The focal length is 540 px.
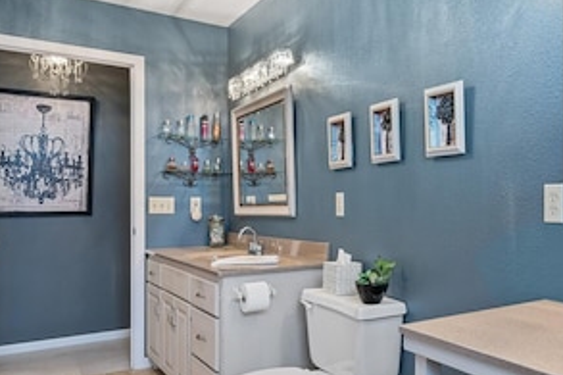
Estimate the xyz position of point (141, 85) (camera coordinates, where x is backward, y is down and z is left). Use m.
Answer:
(-3.93, -0.66, 0.87)

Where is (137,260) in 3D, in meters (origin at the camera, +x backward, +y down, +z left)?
(-3.85, 0.49, 0.89)

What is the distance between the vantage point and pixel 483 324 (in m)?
1.25

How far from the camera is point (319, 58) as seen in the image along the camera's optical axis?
282 cm

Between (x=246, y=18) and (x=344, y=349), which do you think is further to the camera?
(x=246, y=18)

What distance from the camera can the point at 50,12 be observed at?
12.4 feet

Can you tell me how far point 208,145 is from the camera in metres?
4.06

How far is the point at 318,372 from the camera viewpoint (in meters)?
2.28

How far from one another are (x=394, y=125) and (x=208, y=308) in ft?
4.08

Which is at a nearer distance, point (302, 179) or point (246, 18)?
point (302, 179)

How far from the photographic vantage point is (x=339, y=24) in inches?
104

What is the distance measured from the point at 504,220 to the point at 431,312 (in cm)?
53

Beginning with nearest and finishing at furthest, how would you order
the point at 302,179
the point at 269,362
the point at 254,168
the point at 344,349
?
the point at 344,349, the point at 269,362, the point at 302,179, the point at 254,168

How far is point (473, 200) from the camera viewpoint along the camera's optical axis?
1756mm

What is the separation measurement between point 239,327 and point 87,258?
253 cm

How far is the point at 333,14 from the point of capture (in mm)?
2702

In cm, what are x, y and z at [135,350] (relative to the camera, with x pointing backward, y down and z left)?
(-384, 109, 91)

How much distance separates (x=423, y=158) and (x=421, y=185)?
11cm

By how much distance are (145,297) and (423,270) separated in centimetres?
233

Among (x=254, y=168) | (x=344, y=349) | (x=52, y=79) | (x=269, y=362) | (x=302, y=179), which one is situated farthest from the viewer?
(x=52, y=79)

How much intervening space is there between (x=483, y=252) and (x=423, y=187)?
15.9 inches

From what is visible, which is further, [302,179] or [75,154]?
[75,154]

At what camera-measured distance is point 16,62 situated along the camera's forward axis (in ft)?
14.8
